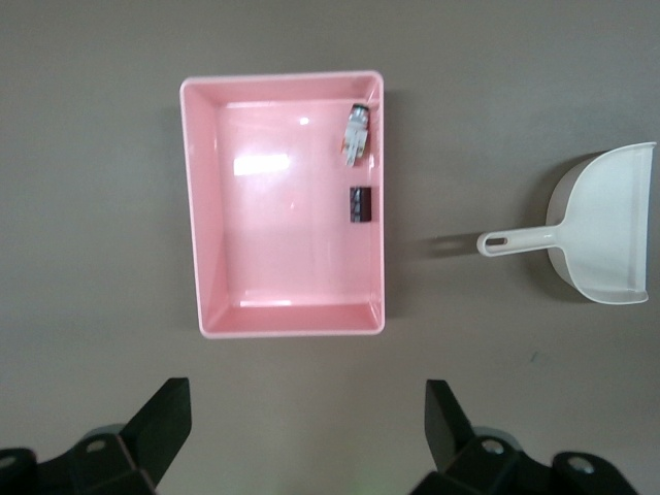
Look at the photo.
How far away from the viewer does pixel x=219, y=215 sit in inches? Reply in plain English.

Approximately 22.8 inches.

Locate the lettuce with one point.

This photo doesn't show any lettuce.

Range to pixel x=348, y=186 in inches? Reply in plain English.

I'd say 23.1 inches.

Find a dark ridged block. Give the pixel, then the depth in inches.

x=360, y=203, 22.3 inches

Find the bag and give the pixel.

I can't see the bag here.

